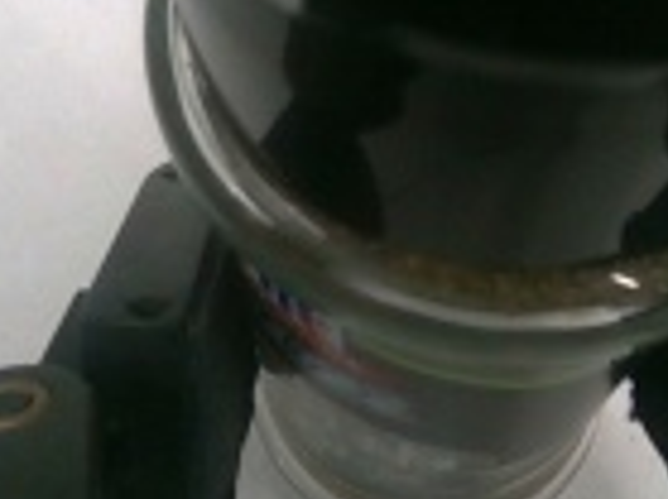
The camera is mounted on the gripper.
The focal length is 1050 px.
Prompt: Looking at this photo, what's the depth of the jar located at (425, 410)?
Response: 0.063 metres, roughly.

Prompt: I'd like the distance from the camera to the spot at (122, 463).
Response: Depth: 0.070 metres.

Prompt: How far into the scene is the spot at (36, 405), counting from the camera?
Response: Estimated at 0.065 metres.

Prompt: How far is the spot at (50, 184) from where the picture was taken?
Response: Its depth is about 0.144 metres.

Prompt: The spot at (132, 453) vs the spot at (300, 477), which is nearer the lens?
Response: The spot at (132, 453) is closer.

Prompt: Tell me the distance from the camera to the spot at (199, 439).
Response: The spot at (199, 439) sits about 0.071 metres away.

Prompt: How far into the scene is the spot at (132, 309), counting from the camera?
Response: About 0.072 metres.

